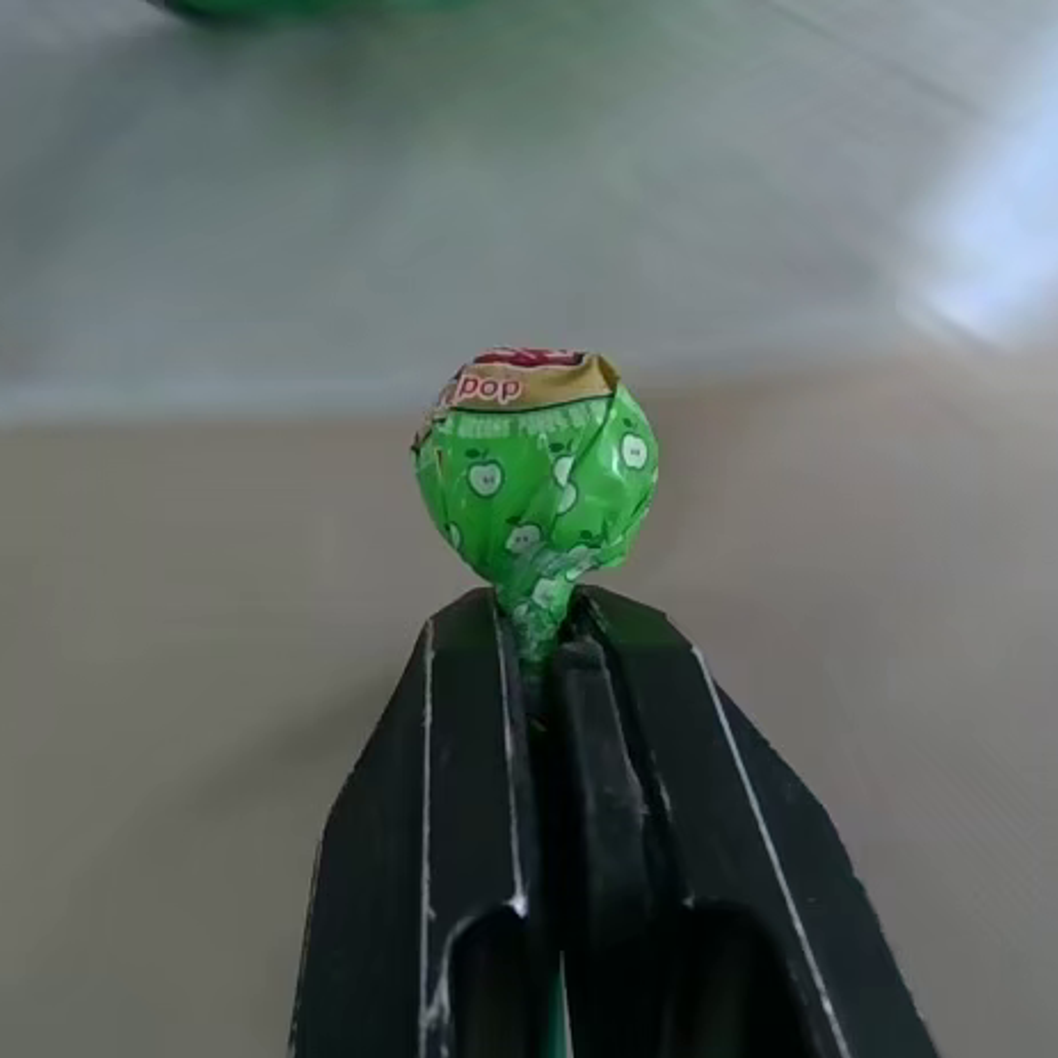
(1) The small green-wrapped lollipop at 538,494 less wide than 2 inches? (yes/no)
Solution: yes
